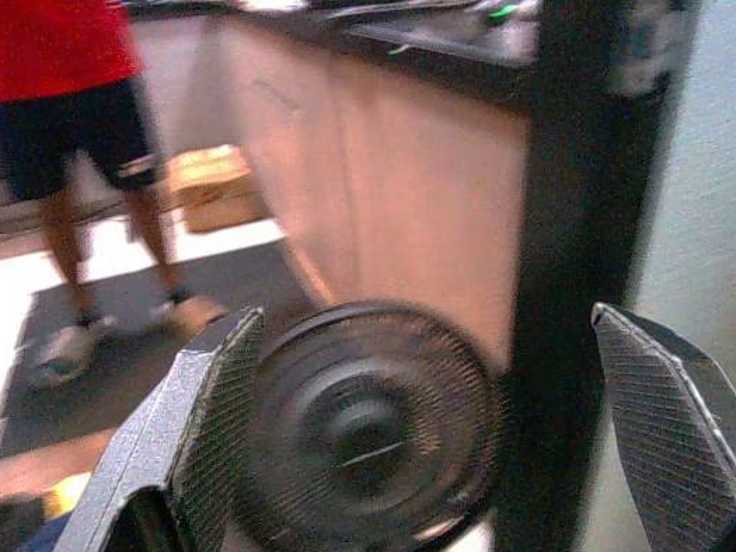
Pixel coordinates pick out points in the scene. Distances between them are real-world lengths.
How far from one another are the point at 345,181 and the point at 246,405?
3.924 ft

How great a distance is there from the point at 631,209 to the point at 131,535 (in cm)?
48.2

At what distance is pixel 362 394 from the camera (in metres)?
0.64

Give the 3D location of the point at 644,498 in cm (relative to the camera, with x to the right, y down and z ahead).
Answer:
(4.3, 3.5, 9.1)

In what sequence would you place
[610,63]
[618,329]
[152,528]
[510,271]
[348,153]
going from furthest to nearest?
[348,153] > [510,271] > [610,63] > [618,329] > [152,528]

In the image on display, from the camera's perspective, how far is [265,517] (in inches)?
25.54

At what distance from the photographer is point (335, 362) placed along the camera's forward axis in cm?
62.6

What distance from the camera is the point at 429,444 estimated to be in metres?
0.69

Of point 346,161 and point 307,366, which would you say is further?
point 346,161

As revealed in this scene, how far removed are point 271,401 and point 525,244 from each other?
32.1 cm

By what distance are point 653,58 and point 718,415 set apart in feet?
1.35

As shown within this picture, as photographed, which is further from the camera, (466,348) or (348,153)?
(348,153)

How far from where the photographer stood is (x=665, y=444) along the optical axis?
8.4cm

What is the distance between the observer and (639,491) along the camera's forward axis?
0.09m

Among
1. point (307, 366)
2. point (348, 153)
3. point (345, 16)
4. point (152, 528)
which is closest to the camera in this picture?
point (152, 528)

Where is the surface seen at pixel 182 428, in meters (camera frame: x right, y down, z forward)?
(-0.024, 0.020, 0.076)

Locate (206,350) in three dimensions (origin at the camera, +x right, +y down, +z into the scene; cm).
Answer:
(-2.5, 1.2, 8.9)

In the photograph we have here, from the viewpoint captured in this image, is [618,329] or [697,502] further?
[618,329]

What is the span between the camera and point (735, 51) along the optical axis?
1.299 feet

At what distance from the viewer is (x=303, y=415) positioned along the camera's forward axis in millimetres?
631

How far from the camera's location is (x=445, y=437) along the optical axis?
69.1 centimetres

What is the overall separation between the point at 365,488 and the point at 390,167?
57.6cm

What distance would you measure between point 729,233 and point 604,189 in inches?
4.47
